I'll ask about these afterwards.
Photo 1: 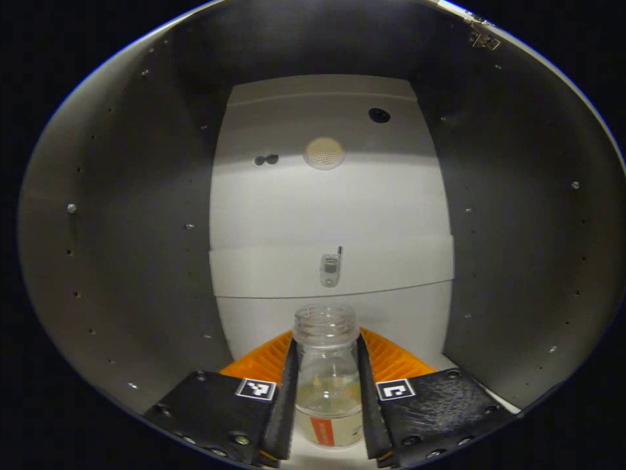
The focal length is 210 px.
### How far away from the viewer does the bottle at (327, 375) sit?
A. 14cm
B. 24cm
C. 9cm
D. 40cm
C. 9cm

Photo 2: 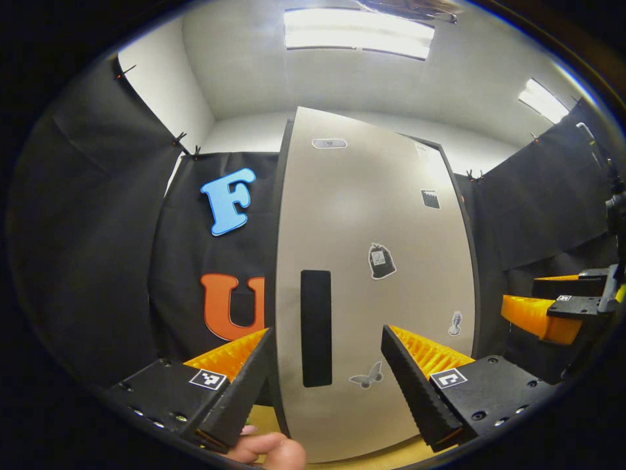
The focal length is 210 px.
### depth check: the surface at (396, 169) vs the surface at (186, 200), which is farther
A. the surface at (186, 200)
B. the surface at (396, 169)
A. the surface at (186, 200)

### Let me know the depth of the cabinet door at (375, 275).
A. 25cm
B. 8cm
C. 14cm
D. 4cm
A. 25cm

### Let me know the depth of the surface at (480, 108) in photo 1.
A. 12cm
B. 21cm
A. 12cm

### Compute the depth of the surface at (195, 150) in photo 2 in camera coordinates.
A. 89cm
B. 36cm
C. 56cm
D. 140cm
A. 89cm

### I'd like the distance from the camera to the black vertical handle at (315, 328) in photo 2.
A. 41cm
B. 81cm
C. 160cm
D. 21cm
D. 21cm

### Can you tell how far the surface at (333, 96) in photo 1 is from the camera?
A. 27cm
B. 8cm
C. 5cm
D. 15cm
A. 27cm

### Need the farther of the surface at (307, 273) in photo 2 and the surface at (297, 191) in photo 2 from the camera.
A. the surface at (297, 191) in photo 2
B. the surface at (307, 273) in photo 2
A. the surface at (297, 191) in photo 2

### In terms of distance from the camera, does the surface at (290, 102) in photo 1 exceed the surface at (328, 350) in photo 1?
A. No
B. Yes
B. Yes

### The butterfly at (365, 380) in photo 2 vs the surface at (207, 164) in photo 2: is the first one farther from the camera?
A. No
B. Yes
A. No

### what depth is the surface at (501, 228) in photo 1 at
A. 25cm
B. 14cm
B. 14cm

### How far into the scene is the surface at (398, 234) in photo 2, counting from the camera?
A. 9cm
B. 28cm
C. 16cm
B. 28cm

